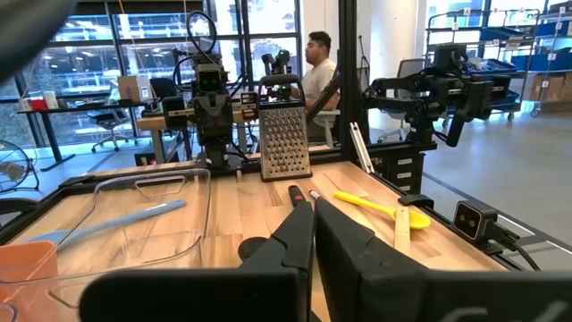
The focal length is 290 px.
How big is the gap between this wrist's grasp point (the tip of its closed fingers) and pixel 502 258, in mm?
397

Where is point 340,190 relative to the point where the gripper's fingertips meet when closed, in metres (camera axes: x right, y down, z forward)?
(0.096, 0.036, 0.483)

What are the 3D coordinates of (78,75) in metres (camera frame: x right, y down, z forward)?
(-3.094, -1.300, 4.220)

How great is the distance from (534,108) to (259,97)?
18.272 ft

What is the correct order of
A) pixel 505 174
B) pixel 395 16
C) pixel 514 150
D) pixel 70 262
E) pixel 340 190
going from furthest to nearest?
pixel 395 16 > pixel 514 150 > pixel 505 174 > pixel 340 190 > pixel 70 262

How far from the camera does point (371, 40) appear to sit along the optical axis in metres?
4.021

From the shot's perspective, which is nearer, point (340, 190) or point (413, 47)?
point (340, 190)

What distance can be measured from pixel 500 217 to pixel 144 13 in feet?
16.216

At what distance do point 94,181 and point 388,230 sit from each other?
2.360ft

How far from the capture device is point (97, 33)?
4155mm

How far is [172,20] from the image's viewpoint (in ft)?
14.052

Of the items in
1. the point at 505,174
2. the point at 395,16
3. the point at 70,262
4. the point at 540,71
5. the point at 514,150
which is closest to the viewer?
the point at 70,262

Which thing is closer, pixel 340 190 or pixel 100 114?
pixel 340 190

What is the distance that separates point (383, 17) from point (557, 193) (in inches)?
114.48

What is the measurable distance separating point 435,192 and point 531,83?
3468 mm

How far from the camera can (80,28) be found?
410.6 cm

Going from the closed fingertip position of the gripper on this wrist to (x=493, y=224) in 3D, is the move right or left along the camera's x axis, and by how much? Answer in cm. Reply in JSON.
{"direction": "right", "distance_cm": 26.6}

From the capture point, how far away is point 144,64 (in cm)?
437.7

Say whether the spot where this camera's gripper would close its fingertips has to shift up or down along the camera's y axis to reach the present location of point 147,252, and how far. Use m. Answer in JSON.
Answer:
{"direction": "down", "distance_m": 0.118}

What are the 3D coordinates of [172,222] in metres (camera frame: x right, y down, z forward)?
(-0.215, 0.108, 0.534)

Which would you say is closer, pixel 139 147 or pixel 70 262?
pixel 70 262

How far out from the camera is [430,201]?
541mm

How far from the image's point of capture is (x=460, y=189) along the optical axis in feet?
8.198

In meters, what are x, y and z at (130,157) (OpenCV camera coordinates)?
(-2.162, -0.081, 3.939)

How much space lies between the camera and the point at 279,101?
2.202 feet

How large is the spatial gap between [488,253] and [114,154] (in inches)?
186.50

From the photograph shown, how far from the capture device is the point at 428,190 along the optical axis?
251.4 cm
